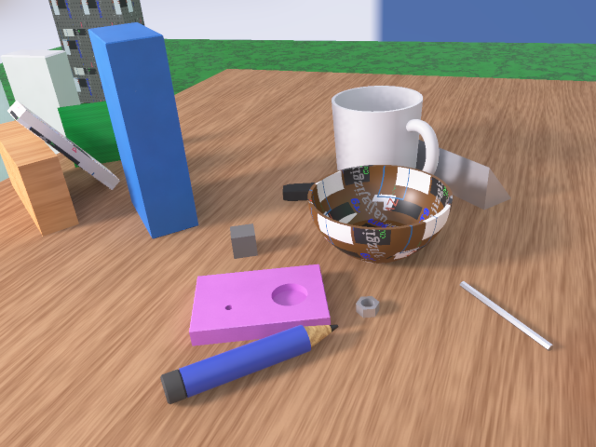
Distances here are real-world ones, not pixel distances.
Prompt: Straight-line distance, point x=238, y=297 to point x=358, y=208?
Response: 13.4 cm.

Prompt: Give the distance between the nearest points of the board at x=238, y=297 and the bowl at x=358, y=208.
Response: 1.7 cm.

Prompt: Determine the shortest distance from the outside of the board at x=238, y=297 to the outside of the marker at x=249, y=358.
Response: 0.4 cm.

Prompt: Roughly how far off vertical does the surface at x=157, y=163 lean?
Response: 0 deg.

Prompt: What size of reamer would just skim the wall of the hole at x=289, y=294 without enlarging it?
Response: 2.3 cm.

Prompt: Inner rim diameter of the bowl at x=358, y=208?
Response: 9.7 cm.

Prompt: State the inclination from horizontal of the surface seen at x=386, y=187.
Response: 67 deg.

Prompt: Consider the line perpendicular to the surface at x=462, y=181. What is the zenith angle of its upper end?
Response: 90 deg.

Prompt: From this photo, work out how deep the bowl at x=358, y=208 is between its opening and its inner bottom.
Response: 3.8 cm.

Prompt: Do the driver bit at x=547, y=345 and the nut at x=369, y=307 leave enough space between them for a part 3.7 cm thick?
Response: Yes.

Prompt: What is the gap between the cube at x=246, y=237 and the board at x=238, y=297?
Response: 3.4 cm.

